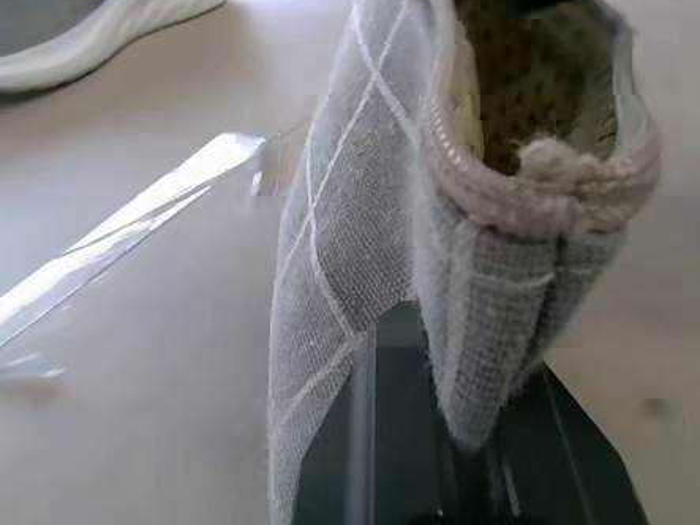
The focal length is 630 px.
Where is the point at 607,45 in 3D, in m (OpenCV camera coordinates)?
(0.044, -0.037, 0.105)

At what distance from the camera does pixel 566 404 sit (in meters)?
0.064

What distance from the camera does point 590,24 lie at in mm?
108

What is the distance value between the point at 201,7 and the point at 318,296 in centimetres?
44.9

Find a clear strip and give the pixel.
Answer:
[112, 249]

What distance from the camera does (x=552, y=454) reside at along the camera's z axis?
59mm

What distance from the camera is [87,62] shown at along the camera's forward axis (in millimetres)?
414

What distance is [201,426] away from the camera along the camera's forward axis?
18.3cm

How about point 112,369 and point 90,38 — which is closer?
point 112,369

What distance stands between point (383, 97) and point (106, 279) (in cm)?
16.9

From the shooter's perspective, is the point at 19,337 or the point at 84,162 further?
the point at 84,162

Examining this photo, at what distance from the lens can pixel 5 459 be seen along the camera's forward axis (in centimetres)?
18.5

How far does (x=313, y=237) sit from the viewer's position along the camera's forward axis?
117mm

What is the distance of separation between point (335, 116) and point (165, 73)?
321 millimetres

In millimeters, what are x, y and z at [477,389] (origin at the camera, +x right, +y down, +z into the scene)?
(13, 13, 62)

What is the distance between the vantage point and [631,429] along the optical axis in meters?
0.156

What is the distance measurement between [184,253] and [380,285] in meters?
0.164

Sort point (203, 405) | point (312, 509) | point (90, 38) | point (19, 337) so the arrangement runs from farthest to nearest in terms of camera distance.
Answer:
1. point (90, 38)
2. point (19, 337)
3. point (203, 405)
4. point (312, 509)
